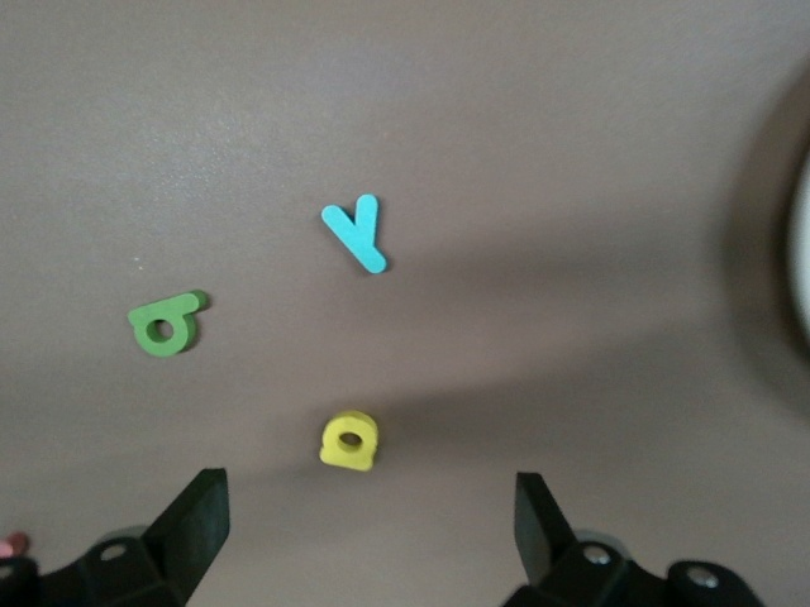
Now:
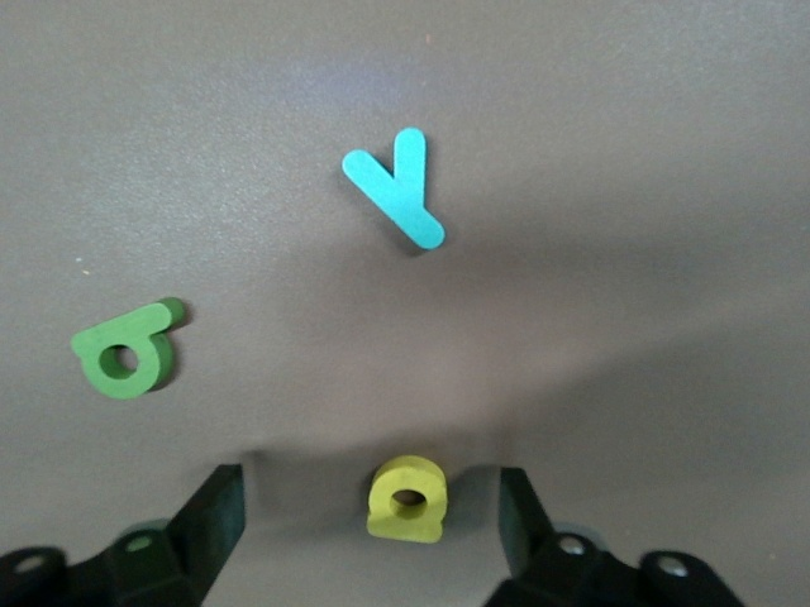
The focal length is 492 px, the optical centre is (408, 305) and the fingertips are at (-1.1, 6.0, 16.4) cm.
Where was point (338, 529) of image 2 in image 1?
[300, 457]
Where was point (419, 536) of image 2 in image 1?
[356, 465]
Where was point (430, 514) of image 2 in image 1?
[365, 450]
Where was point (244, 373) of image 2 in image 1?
[244, 345]
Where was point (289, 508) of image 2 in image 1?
[266, 441]
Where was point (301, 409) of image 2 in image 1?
[281, 372]
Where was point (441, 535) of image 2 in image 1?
[371, 466]
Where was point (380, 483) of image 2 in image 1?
[331, 427]
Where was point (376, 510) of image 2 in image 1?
[327, 445]
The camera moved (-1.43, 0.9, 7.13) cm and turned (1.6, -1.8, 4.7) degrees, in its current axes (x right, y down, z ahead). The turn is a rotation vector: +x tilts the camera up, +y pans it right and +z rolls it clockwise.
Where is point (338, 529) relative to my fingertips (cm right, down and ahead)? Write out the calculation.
Same point in image 1: (300, 457)
Lens distortion: small
Without the rotation = (300, 457) rotated by (-1.6, 1.8, -4.7) degrees = (329, 479)
Parallax in y = 479 - 529 = -50 px
Pixels from centre = 479 - 305 = 174 px
Depth = (focal length * move down - pixels from centre * move ahead) / parallax = (492 * 0.9 - 174 * 7.13) / (-50) = (442.8 - 1240.62) / (-50) = -797.82 / (-50) = 16.0 cm
Right of the camera = (x - centre x) * depth / focal length = (338 - 408) * 16.0 / 492 = -2.3 cm
Down from the camera = (y - centre y) * depth / focal length = (529 - 305) * 16.0 / 492 = 7.3 cm
From the fingertips = (right, down, depth) - fingertips = (-2.3, 7.3, 16.0) - (-1.1, 6.0, 16.4) = (-1.2, 1.3, -0.4) cm
Between the fingers? maybe
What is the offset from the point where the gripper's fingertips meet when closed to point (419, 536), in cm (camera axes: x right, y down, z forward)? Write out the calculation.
Same point in image 1: (356, 465)
Lens distortion: small
Without the rotation = (356, 465) rotated by (-1.6, 1.8, -4.7) degrees = (385, 483)
Parallax in y = 483 - 536 = -53 px
Pixels from centre = 483 - 305 = 178 px
Depth = (focal length * move down - pixels from centre * move ahead) / parallax = (492 * 0.9 - 178 * 7.13) / (-53) = (442.8 - 1269.14) / (-53) = -826.34 / (-53) = 15.6 cm
Right of the camera = (x - centre x) * depth / focal length = (419 - 408) * 15.6 / 492 = 0.3 cm
Down from the camera = (y - centre y) * depth / focal length = (536 - 305) * 15.6 / 492 = 7.3 cm
From the fingertips = (right, down, depth) - fingertips = (0.3, 7.3, 15.6) - (-1.1, 6.0, 16.4) = (1.4, 1.3, -0.8) cm
Between the fingers? maybe
